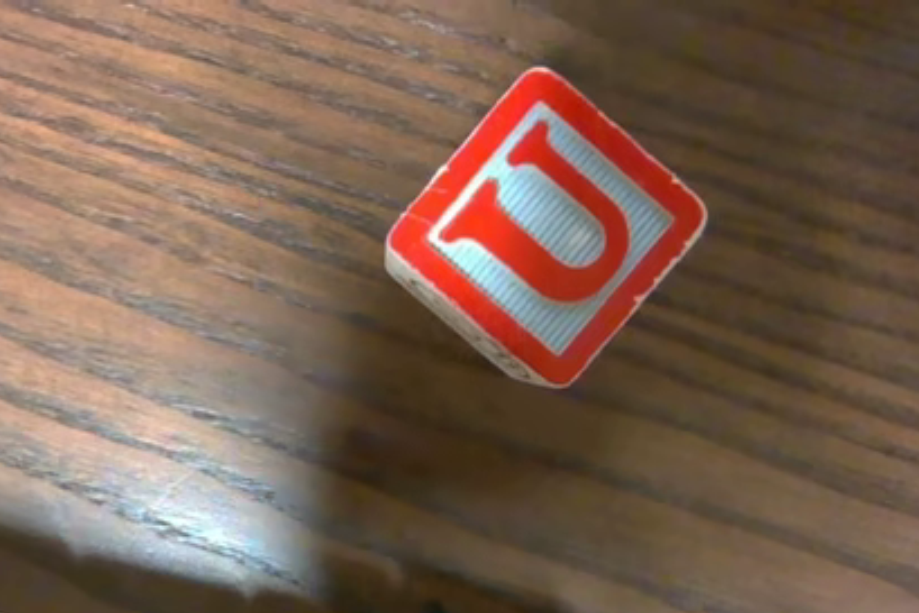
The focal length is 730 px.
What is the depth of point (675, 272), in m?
0.121
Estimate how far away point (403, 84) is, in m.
0.120
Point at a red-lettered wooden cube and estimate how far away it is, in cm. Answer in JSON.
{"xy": [542, 234], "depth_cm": 9.1}
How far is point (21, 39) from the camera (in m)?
0.120
